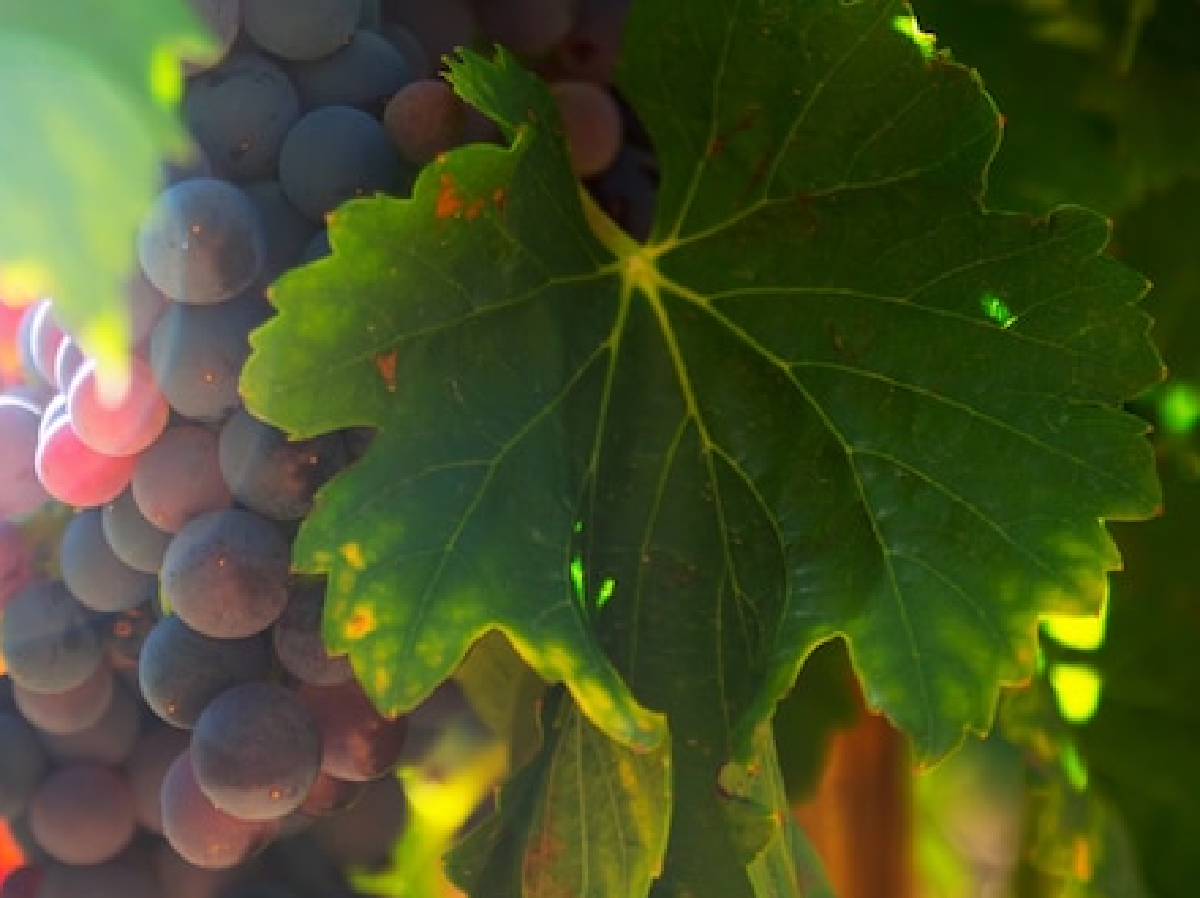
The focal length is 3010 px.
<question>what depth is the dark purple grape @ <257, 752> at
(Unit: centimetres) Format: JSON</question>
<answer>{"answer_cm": 33.6}</answer>
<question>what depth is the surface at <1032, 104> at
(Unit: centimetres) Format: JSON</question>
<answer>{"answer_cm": 41.4}</answer>
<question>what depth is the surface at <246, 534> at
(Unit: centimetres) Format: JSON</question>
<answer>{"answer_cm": 33.2}</answer>
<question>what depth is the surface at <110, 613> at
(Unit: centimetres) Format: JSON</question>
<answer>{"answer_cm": 36.1}</answer>
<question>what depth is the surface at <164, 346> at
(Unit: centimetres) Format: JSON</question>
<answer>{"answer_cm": 33.1}</answer>
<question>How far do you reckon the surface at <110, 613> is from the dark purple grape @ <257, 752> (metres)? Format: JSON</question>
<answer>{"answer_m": 0.035}</answer>
